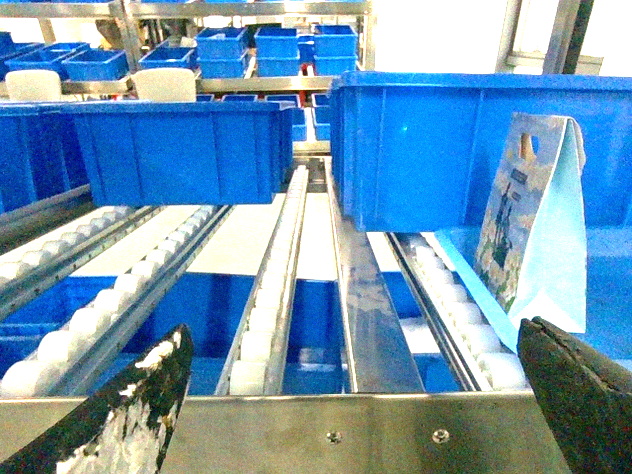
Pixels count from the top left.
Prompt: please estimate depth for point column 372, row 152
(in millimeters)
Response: 421

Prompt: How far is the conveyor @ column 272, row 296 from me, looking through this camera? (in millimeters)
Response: 368

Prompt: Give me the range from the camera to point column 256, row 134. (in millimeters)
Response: 645

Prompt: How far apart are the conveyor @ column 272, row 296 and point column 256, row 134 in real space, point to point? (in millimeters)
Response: 365

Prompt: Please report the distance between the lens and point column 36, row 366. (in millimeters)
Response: 271

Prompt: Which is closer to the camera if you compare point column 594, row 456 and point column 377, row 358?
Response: point column 594, row 456

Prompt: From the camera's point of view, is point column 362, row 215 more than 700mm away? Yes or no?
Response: no

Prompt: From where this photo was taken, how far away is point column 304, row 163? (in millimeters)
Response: 1074

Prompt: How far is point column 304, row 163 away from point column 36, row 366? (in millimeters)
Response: 873

